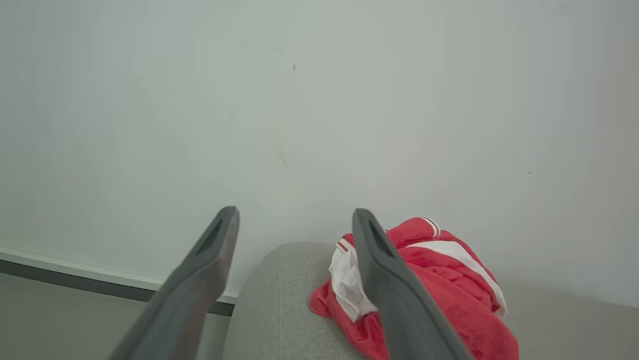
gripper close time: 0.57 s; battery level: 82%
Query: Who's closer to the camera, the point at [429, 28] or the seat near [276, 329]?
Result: the seat near [276, 329]
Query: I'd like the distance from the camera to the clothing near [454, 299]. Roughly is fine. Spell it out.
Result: two hundred forty-nine millimetres
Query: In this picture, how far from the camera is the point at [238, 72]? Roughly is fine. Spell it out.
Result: five hundred eight millimetres
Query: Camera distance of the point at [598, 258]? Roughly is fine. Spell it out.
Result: seven hundred ninety-eight millimetres
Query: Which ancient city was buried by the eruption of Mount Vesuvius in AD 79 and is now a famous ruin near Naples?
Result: Pompeii
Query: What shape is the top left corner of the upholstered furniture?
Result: It is smoothly rounded.
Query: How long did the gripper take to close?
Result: The gripper took 0.57 s to close.
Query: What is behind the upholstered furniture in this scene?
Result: A plain, pale wall with a few small marks is behind it.
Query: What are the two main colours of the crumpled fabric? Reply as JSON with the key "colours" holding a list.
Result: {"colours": ["red", "white"]}
